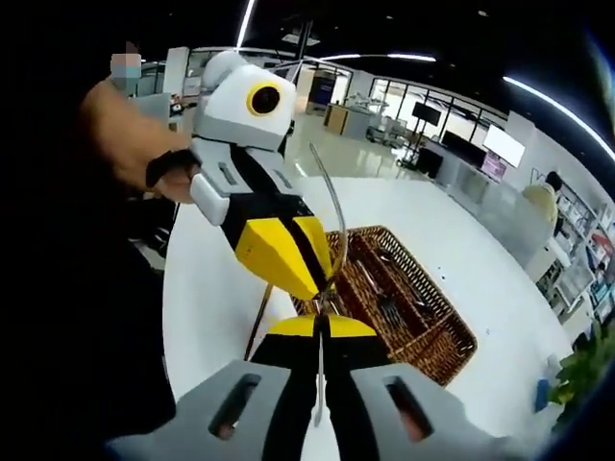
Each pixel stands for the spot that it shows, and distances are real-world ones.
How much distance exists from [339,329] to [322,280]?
0.029 metres

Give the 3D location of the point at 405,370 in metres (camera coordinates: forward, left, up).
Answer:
(0.052, -0.030, -0.051)

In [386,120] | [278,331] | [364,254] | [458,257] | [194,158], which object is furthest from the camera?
[386,120]

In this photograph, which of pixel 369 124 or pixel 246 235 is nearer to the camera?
pixel 246 235

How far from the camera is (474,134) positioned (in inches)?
145.86

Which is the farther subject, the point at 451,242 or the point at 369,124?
the point at 369,124

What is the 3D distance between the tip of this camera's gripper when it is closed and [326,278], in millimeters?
33

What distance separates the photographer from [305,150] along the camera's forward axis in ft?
11.433

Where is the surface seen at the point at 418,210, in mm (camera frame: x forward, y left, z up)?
(685, -368, 49)

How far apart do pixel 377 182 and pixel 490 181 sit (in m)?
1.321

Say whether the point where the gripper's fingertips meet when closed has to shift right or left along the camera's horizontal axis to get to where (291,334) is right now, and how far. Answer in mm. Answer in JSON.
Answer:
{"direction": "left", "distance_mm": 24}

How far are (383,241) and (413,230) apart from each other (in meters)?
0.176

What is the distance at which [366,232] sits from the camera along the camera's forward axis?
0.452 metres

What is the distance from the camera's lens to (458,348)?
26.8 centimetres

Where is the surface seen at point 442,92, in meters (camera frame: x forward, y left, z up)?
(4.047, -3.509, 3.731)

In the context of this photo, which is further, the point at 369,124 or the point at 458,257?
the point at 369,124

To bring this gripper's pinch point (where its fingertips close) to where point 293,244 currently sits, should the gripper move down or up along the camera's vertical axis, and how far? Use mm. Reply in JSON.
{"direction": "up", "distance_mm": 45}

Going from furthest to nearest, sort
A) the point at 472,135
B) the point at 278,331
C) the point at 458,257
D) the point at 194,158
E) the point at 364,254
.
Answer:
the point at 472,135, the point at 458,257, the point at 364,254, the point at 194,158, the point at 278,331

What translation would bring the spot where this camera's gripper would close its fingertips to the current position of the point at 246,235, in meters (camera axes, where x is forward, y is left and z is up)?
(-0.029, 0.048, 0.049)

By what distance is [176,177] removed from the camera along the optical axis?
13.8 cm

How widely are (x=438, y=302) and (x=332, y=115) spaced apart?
5.565 meters

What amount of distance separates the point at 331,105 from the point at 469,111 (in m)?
3.880

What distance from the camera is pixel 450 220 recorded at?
69.7cm

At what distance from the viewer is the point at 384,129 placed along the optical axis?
525.1cm

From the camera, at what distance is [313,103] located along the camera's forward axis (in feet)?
19.377

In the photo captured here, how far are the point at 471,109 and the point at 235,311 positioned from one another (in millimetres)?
6169

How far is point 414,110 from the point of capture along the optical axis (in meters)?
3.302
